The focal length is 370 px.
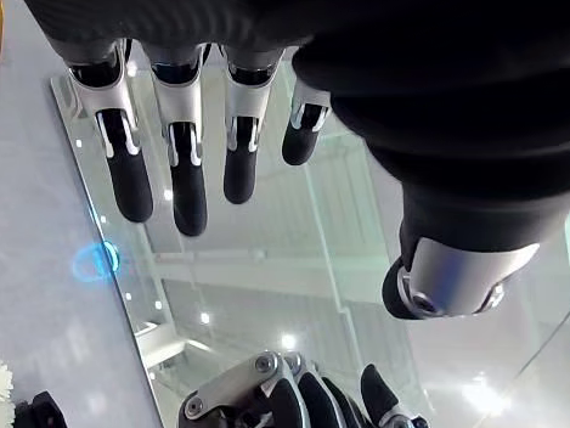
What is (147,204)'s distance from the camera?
0.140 meters

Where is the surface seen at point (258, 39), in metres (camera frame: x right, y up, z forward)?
(-0.005, 0.031, 0.066)

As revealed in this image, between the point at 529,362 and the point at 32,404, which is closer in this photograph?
the point at 32,404

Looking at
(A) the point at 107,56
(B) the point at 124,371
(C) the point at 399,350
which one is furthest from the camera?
(C) the point at 399,350

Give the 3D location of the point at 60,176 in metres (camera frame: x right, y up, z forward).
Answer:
(-0.282, 0.046, 0.441)

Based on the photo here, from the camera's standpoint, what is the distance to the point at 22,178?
0.414 metres

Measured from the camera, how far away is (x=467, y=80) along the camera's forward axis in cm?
5.1

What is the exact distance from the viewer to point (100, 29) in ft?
0.227

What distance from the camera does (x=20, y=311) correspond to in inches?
15.84

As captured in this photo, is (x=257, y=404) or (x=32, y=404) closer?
(x=257, y=404)

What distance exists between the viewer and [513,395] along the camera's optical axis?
115.8 cm

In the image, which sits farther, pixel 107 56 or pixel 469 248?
pixel 107 56

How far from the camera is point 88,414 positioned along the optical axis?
17.30 inches

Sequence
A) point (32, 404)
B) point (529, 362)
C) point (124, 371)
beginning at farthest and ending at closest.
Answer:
point (529, 362)
point (124, 371)
point (32, 404)

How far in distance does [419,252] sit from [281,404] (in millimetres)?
81

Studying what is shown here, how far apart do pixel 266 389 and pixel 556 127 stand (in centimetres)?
12.1

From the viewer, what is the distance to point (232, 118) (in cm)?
16.0

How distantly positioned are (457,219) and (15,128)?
50.3 cm

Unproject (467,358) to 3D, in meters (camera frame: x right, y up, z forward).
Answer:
(0.491, -0.390, 1.031)

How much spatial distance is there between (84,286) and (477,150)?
496 mm

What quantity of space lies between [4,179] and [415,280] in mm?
477

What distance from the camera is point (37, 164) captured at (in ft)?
1.394

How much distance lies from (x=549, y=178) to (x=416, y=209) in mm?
21
